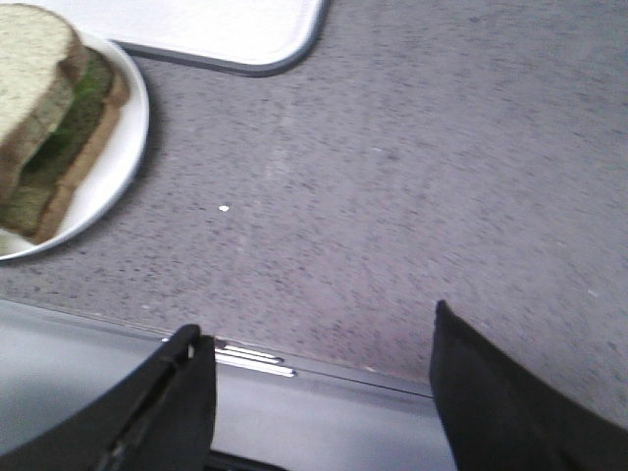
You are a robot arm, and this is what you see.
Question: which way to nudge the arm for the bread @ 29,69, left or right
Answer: left

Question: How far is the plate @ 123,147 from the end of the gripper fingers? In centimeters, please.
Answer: 27.0 cm

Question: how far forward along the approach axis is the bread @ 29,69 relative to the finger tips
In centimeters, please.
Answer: 19.9 cm

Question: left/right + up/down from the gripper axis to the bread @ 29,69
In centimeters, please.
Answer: 16.8 cm left, then 5.6 cm up

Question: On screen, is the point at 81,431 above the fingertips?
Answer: no

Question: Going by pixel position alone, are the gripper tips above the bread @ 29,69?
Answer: no

